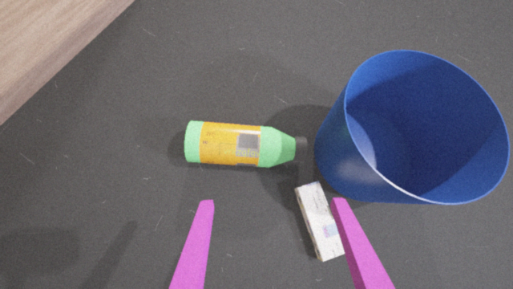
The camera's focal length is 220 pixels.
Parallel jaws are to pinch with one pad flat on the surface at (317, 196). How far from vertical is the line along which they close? Approximately 0°
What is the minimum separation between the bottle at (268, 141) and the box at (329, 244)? Approximately 0.025m
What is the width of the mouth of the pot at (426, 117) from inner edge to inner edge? Approximately 0.140m
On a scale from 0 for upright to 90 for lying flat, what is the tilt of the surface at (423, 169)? Approximately 5°
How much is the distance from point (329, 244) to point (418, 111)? Approximately 0.187m
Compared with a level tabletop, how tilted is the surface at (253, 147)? Approximately 22°
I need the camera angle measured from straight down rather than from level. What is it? Approximately 19°
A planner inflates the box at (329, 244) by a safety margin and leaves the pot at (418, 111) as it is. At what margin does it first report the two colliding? Approximately 0.013m
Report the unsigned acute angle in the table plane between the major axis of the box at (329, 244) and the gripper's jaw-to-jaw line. Approximately 74°
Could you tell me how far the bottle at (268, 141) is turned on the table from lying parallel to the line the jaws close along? Approximately 4°
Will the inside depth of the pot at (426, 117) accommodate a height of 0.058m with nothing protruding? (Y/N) Y
